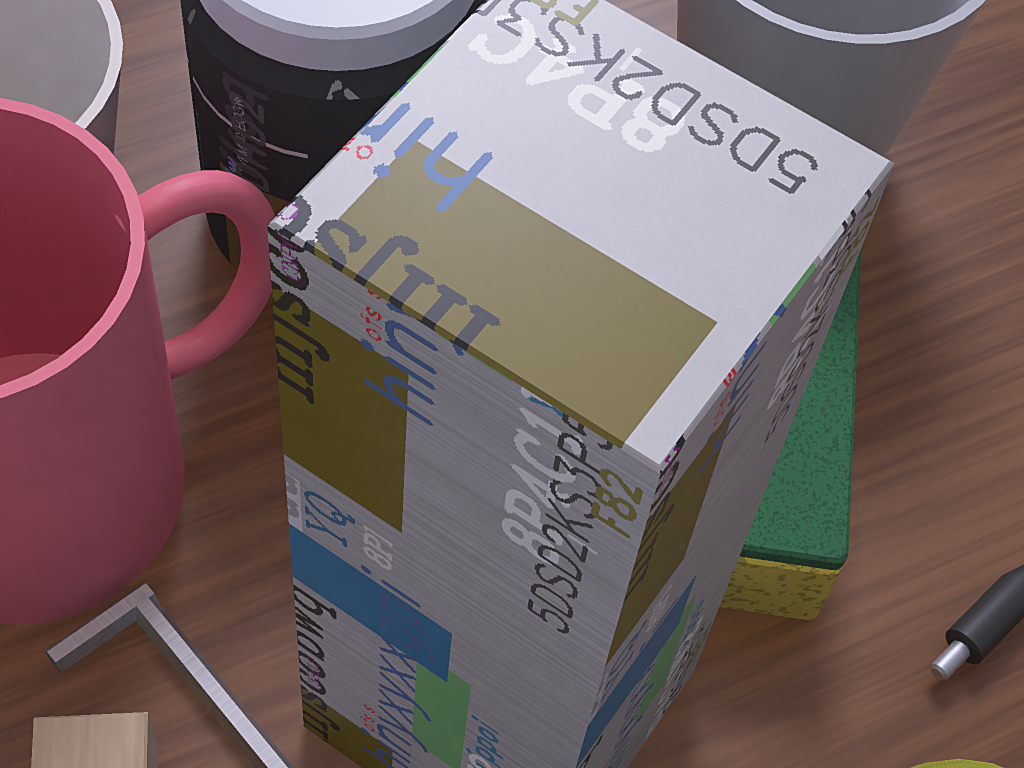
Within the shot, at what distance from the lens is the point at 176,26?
58.6cm

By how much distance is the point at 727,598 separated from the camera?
1.608ft

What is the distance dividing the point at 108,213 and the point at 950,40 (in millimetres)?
219

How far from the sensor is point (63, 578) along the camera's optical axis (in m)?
0.47

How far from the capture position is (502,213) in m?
0.29

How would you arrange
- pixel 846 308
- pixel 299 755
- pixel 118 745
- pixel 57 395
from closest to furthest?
pixel 57 395, pixel 118 745, pixel 299 755, pixel 846 308

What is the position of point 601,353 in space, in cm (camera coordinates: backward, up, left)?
(-28.0, 0.5, -1.3)

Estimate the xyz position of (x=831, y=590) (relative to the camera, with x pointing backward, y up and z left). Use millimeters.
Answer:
(-502, -55, -85)

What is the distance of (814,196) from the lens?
297 mm

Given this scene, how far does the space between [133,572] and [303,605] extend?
0.318ft

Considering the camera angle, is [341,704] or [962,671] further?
[962,671]

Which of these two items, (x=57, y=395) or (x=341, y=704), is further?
(x=341, y=704)

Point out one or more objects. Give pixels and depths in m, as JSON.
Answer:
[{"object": "box", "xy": [544, 381], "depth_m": 0.276}, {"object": "plug", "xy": [983, 624], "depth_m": 0.487}]

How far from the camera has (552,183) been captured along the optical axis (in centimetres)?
29.5

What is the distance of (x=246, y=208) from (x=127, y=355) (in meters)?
0.06

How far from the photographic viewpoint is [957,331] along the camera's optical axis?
54.7 centimetres

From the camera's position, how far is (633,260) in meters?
0.29

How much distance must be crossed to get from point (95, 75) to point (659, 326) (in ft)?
0.90
